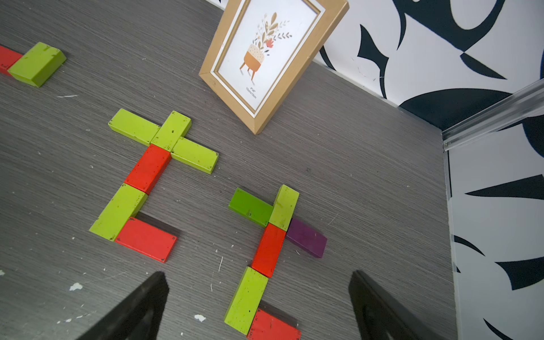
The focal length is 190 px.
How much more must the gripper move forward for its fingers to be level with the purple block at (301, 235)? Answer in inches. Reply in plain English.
The forward offset of the purple block at (301, 235) from the gripper's fingertips along the approach axis is 5.6 inches.

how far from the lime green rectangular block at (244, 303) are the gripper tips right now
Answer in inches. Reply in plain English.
The straight-line distance between the gripper tips and the lime green rectangular block at (244, 303) is 6.4 inches.

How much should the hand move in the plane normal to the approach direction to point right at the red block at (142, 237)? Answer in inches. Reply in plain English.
The in-plane displacement from the gripper axis to the red block at (142, 237) amounts to 5.6 inches left and 3.0 inches down.

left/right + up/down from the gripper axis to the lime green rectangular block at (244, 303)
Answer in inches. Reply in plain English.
In gripper coordinates, pointing the fingers straight at the lime green rectangular block at (244, 303) calls for a shift of 0.9 inches left and 5.6 inches down.

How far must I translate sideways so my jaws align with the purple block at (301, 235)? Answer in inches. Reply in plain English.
To line the gripper up with the purple block at (301, 235), it needs to move 2.1 inches right.

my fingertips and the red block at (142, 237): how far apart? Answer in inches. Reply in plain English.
From the end effector fingertips to the red block at (142, 237) it is 7.5 inches.

